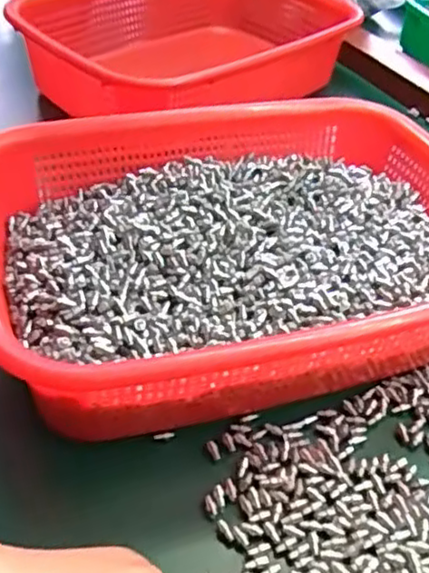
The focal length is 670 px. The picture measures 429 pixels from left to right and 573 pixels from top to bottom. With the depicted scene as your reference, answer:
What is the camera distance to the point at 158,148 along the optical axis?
16.97 inches

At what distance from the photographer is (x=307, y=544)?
292mm

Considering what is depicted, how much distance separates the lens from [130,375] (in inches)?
10.46

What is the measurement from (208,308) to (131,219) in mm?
72

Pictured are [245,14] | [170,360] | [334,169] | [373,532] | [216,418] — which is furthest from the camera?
[245,14]

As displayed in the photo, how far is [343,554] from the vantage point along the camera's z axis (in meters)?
0.290

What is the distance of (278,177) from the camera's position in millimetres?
438

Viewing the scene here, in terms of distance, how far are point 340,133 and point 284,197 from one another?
0.230 feet

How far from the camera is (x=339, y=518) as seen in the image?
0.989ft

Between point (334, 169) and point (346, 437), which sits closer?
point (346, 437)

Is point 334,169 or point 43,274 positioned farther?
point 334,169

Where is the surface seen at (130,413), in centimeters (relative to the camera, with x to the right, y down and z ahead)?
(-3.8, 5.7, 30.6)

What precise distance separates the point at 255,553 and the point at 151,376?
0.091 meters

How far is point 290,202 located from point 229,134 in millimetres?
63

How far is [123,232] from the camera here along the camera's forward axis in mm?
374

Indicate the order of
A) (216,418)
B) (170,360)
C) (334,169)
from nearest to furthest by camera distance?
(170,360) < (216,418) < (334,169)

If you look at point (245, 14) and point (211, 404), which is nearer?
point (211, 404)

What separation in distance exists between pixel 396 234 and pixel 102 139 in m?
0.190

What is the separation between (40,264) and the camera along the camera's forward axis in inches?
13.70

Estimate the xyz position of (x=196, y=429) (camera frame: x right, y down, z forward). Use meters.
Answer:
(-0.009, 0.070, 0.330)

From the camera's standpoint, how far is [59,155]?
0.409m

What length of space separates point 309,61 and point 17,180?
29.5 centimetres

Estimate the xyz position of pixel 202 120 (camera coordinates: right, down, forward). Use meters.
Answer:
(-0.008, -0.109, 0.430)
